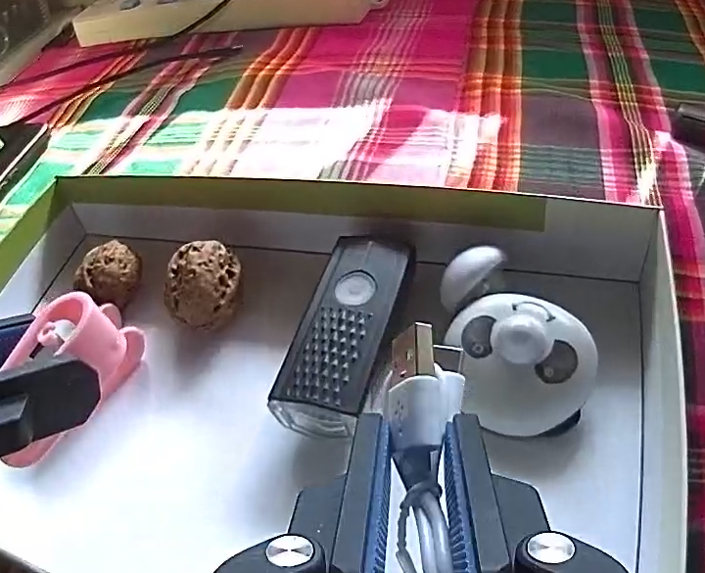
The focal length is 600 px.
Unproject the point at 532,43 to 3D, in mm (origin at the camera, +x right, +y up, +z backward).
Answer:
(103, 143, -323)

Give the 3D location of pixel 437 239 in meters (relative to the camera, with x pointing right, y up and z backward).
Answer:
(0.028, 0.016, -0.202)

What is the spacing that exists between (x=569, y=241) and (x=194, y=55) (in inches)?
11.09

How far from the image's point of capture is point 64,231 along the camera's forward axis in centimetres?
24.7

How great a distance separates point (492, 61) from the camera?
313mm

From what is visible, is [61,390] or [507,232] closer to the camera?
[61,390]

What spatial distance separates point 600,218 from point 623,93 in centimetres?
14.1

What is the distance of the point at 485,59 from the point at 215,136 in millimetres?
153

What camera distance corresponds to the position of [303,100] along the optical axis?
306mm

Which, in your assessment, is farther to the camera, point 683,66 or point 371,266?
point 683,66

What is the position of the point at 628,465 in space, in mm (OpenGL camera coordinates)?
(76, -51, -150)

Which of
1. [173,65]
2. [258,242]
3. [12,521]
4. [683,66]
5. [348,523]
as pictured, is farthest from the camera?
[173,65]

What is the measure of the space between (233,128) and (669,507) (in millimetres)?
260

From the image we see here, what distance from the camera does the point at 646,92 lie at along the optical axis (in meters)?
0.28

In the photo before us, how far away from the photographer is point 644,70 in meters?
0.29

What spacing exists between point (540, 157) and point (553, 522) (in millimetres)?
160

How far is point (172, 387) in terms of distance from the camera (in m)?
0.20

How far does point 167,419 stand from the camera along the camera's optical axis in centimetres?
18.8

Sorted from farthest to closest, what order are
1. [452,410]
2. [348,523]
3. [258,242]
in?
[258,242] → [452,410] → [348,523]

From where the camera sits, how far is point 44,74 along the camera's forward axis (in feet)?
1.38

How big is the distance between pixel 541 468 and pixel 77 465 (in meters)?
0.15

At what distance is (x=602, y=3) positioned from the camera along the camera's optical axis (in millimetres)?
355

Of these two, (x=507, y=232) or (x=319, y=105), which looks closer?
(x=507, y=232)
